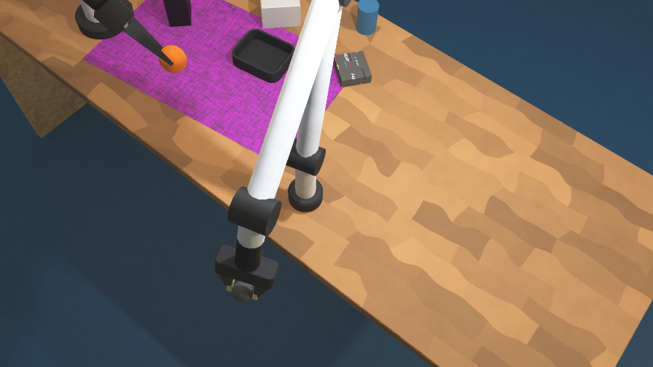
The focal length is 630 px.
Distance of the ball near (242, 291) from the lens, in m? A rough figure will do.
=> approximately 1.1 meters
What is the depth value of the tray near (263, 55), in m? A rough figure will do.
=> approximately 1.6 meters
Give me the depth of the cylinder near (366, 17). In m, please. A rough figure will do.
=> approximately 1.6 meters
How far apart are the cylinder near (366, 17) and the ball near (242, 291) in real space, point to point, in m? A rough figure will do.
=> approximately 0.8 meters
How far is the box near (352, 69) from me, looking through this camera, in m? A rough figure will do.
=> approximately 1.5 meters
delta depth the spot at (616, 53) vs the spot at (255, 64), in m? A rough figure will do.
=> approximately 0.9 meters
